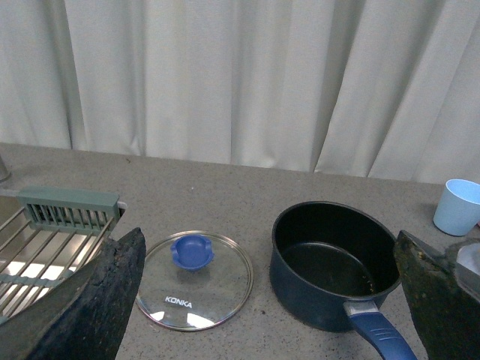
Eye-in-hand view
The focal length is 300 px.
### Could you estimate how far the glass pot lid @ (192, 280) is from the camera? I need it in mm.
428 mm

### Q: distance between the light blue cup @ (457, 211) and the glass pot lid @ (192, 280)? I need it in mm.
468 mm

